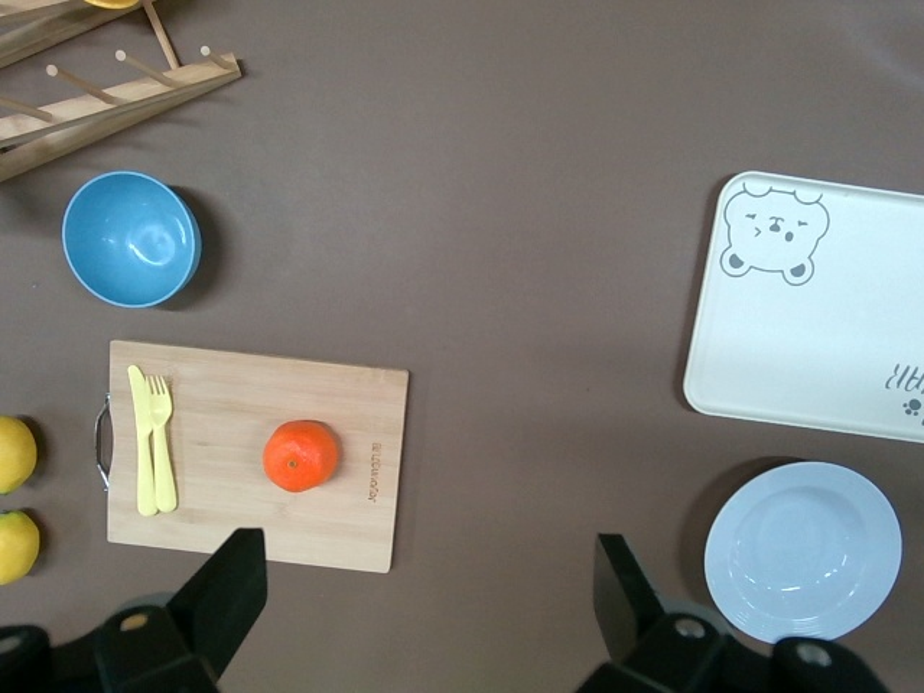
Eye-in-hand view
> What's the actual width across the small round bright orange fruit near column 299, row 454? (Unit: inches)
roughly 3.1 inches
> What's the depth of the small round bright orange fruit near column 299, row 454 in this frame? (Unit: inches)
roughly 22.3 inches
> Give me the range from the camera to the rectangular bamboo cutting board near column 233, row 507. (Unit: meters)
roughly 0.638 meters
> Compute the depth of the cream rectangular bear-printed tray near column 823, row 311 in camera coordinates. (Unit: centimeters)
roughly 61.0 centimeters
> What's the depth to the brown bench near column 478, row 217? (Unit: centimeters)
roughly 60.2 centimeters
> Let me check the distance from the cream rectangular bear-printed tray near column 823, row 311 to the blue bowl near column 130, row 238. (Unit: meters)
roughly 0.755 meters
